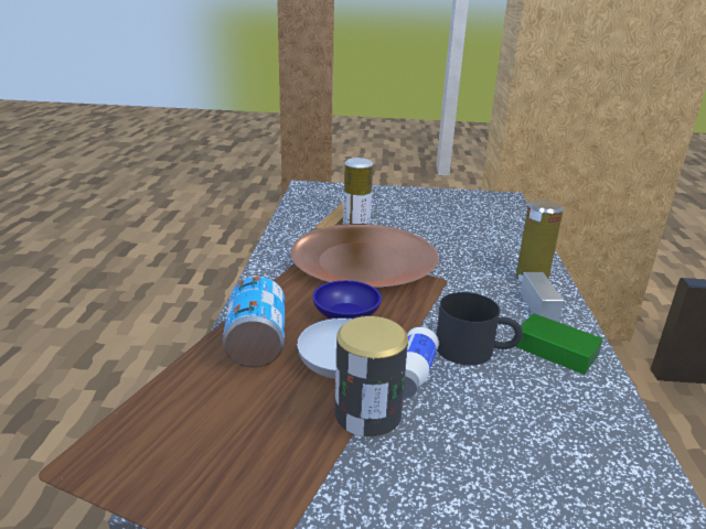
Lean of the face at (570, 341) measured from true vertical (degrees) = 90°
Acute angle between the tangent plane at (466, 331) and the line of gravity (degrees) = 0°
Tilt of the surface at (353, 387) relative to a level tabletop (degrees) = 90°
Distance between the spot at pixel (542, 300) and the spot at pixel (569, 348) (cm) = 10.7cm
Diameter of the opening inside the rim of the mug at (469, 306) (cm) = 7.5cm
